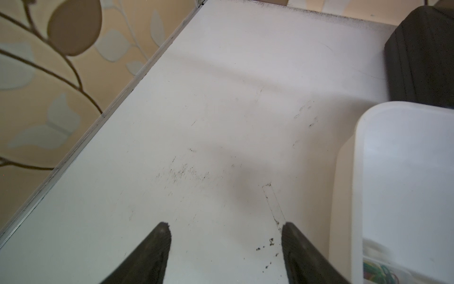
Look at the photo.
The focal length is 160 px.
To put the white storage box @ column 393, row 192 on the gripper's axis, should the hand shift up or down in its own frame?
down

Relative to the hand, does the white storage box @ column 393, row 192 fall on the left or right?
right

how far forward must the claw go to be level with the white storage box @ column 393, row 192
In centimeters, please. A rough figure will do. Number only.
8

